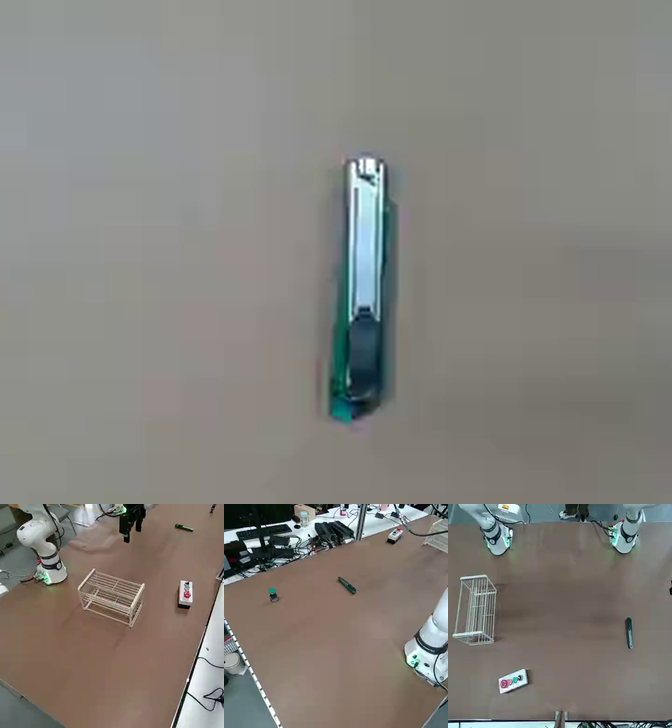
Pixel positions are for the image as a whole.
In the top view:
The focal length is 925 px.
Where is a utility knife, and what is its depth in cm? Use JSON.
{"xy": [362, 291], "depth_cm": 60.0}
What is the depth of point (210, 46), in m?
0.58
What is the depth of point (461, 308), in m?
0.61
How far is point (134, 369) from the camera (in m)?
0.62
